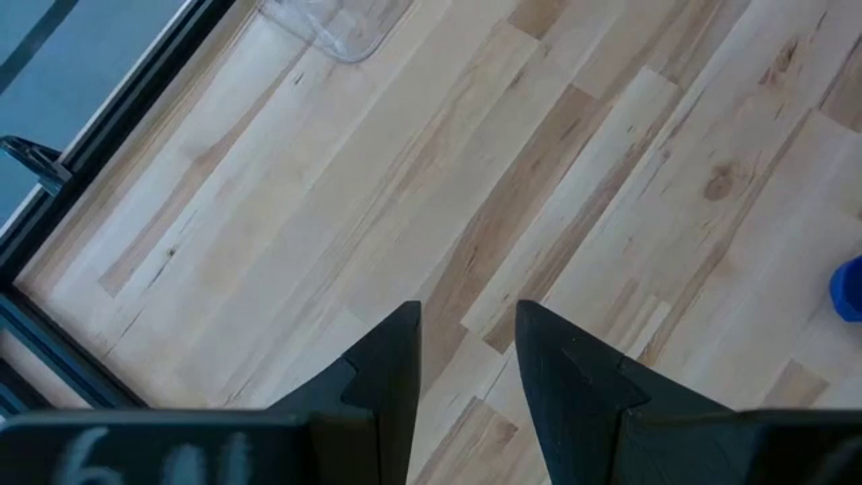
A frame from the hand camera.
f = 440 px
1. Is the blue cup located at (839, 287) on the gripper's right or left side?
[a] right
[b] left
a
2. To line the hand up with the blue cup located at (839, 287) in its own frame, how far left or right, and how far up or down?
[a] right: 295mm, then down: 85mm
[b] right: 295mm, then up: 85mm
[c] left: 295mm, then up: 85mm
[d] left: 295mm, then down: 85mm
a
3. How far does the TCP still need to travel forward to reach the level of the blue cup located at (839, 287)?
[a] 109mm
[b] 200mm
b
